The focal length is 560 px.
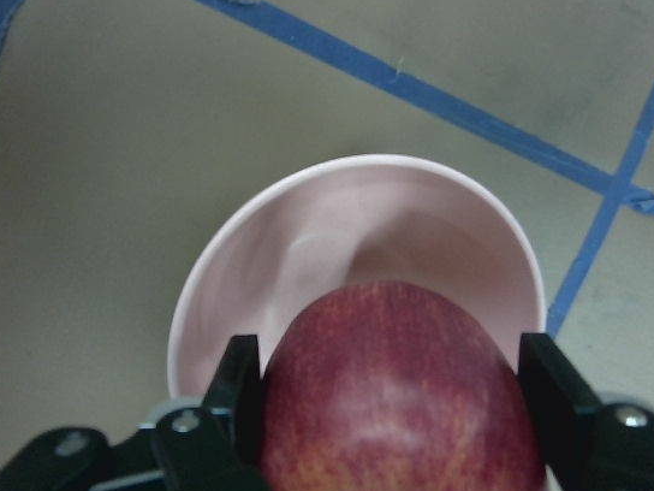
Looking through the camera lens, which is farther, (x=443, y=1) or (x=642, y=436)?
(x=443, y=1)

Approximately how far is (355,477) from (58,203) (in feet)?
0.440

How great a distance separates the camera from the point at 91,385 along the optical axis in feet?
0.689

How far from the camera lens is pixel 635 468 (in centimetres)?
8.8

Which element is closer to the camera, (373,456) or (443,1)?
(373,456)

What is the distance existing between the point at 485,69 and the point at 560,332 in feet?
0.412

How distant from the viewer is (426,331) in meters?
0.144

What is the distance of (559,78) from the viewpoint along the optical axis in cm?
22.4

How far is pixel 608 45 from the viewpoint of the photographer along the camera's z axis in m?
0.225

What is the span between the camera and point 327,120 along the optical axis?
205 mm

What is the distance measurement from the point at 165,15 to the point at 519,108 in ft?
0.452

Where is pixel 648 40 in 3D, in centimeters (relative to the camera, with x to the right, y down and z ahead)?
(13.6, -8.6, 22.9)

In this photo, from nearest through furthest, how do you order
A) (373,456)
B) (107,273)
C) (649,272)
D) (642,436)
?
1. (642,436)
2. (373,456)
3. (107,273)
4. (649,272)

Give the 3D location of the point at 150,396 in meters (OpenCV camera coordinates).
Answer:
(-0.066, 0.057, 0.217)

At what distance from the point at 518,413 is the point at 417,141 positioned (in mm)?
116

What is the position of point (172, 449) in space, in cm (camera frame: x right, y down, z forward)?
(-2.7, 3.6, 10.0)

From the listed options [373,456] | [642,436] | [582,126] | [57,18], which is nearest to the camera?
[642,436]

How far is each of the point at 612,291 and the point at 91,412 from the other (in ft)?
0.749

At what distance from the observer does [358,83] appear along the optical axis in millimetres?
204

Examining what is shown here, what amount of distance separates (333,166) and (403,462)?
11.4cm

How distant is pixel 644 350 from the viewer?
10.75 inches

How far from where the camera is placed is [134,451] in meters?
0.108

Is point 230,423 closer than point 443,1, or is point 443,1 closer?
point 230,423
